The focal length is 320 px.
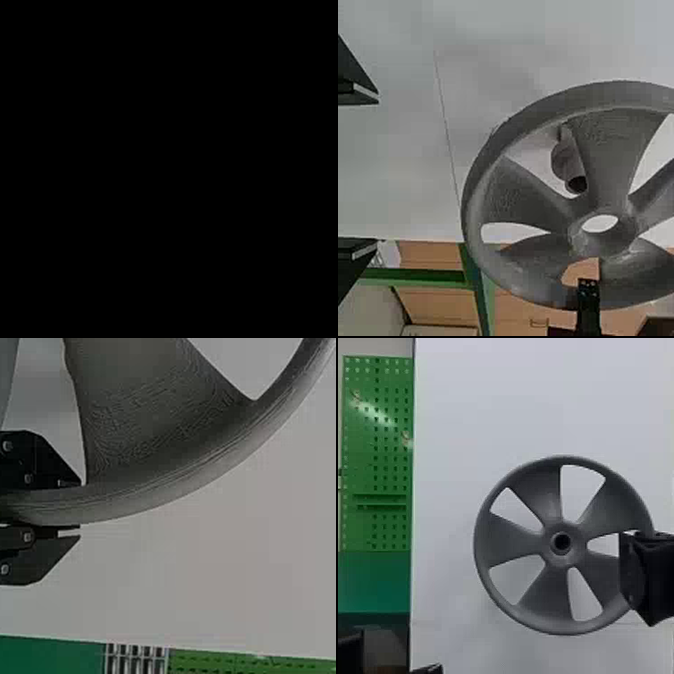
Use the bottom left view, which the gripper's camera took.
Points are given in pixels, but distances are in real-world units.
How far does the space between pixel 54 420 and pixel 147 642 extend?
0.880 ft

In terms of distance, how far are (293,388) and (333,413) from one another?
9.92 inches

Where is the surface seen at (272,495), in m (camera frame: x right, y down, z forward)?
(0.116, -0.011, 0.338)

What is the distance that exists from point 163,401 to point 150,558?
0.775 ft

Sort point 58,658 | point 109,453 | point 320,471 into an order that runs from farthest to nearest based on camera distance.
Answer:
point 58,658, point 320,471, point 109,453

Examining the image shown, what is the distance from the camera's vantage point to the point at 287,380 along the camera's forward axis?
0.119m

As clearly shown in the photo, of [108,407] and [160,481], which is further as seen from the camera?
[108,407]

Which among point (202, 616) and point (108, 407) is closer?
point (108, 407)

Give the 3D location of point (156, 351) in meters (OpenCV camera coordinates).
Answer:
(-0.005, -0.072, 0.147)

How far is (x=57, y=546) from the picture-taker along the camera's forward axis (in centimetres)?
13.7

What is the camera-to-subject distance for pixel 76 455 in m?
0.355

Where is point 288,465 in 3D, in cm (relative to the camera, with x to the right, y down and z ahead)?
(13.3, -4.5, 33.3)

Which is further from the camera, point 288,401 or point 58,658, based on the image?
point 58,658

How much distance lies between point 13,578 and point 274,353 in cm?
32.9

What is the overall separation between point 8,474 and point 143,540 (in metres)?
0.241

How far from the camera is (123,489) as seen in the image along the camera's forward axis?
4.65 inches

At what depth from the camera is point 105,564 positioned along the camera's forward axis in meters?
0.361

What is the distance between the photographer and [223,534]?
34.6 centimetres

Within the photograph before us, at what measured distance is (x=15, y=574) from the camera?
12.1 cm

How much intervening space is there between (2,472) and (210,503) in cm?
24.9

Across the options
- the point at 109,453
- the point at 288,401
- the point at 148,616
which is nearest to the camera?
the point at 288,401

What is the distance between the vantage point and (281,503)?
13.28 inches

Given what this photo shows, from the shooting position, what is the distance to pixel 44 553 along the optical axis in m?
0.131
